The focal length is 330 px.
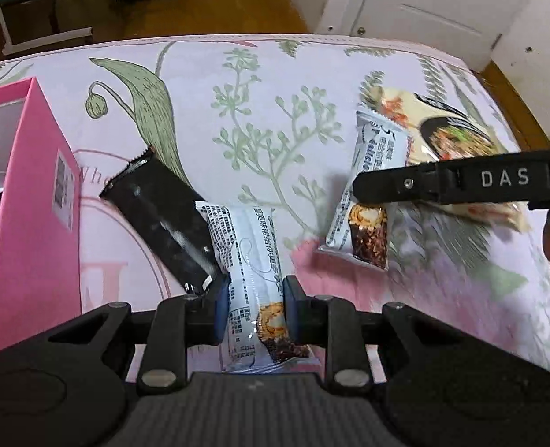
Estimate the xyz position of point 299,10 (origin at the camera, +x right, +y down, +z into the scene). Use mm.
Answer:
(126, -936, 1246)

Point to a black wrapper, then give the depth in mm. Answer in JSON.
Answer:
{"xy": [161, 220], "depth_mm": 225}

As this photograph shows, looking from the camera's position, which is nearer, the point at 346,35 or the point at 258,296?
the point at 258,296

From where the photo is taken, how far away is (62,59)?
312 millimetres

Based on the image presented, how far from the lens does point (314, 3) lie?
1.121 meters

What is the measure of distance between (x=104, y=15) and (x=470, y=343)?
1.507m

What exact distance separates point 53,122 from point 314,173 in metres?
0.212

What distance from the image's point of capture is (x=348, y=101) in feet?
1.103

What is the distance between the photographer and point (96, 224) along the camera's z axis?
230 mm

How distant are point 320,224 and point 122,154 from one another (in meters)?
0.177

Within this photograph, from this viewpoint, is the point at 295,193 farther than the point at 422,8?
No

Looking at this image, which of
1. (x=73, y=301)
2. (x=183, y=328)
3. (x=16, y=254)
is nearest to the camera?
(x=183, y=328)

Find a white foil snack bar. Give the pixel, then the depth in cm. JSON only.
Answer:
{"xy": [255, 273], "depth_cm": 15.3}

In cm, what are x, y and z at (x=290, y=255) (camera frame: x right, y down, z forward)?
(1.1, 2.3, 24.4)

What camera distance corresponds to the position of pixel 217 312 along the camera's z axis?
0.107 metres

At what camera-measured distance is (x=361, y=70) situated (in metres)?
0.372

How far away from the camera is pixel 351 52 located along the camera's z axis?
15.45 inches

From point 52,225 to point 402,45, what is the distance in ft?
1.699

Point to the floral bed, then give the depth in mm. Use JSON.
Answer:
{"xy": [271, 80], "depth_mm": 331}

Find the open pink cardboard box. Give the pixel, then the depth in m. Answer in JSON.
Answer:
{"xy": [28, 216], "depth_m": 0.139}

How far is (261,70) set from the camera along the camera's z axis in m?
0.337
